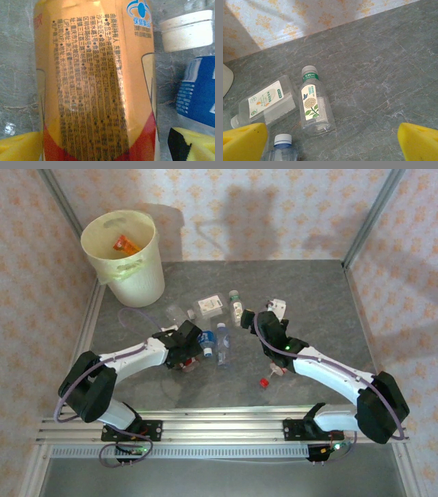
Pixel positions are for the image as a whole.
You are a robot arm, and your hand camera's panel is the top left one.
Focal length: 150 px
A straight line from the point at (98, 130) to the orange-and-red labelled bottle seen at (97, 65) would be 1.1 inches long.
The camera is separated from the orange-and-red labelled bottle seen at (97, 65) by 2.5 inches.
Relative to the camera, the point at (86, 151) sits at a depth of 2.5 inches.
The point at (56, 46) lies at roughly 2.6 inches from the camera.
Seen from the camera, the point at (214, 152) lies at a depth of 2.8 inches.
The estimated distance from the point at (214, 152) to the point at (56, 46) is 3.5 inches.
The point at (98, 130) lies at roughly 2.5 inches from the camera.
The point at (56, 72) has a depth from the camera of 2.6 inches.
